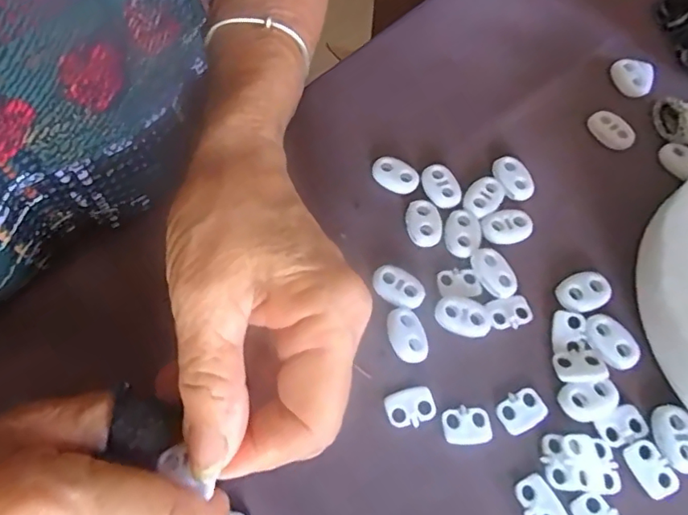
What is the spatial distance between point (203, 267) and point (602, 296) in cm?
17.1

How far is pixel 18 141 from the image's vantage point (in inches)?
6.93

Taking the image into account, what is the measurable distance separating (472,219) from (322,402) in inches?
4.87

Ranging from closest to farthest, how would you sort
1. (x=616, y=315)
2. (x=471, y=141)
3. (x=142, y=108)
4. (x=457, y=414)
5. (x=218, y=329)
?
(x=218, y=329) < (x=142, y=108) < (x=457, y=414) < (x=616, y=315) < (x=471, y=141)

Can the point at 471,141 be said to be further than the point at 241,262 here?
Yes

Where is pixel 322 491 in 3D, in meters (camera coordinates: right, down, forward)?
(-0.010, 0.083, 0.209)

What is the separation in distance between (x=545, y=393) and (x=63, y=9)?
0.741ft

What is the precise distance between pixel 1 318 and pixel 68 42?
0.489 ft

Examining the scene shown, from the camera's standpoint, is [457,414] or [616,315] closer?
[457,414]

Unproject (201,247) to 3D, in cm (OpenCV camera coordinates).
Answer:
(-4.6, -0.4, 17.2)

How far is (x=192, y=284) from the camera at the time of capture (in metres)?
0.168

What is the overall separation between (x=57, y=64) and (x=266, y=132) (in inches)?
3.08

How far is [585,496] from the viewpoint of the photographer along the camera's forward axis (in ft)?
0.725

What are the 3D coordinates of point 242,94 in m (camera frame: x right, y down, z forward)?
(-0.041, -0.065, 0.209)

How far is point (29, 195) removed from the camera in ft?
0.652

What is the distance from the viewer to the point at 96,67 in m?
0.174

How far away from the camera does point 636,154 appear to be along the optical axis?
0.946 ft

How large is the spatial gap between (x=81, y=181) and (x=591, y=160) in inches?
9.41

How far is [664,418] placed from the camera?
0.769 feet

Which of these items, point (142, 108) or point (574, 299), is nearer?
point (142, 108)

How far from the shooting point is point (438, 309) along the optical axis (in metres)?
0.241

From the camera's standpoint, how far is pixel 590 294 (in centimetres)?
24.9

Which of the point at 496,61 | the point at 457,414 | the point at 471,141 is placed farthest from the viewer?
the point at 496,61
